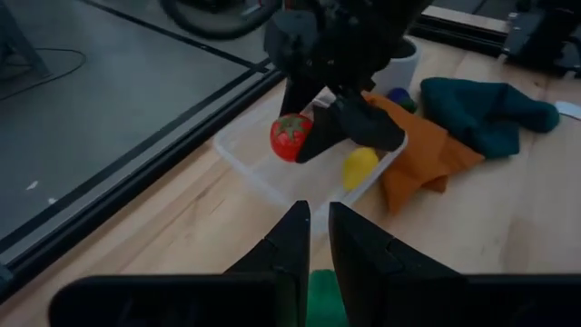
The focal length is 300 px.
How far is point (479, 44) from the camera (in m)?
0.595
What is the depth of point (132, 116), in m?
1.928
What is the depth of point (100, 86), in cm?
216.1
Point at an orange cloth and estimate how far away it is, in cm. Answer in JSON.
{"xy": [434, 157], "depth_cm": 33.2}
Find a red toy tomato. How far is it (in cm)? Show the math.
Pixel: (291, 127)
Opposite edges: (278, 155), (297, 115)
Span in the image = sqrt((297 - 278)^2 + (155 - 115)^2) = 44 px
Physical span ≈ 4.8 cm
Depth = focal length * physical span / span in the image = 300 * 4.8 / 44 = 32.7 cm
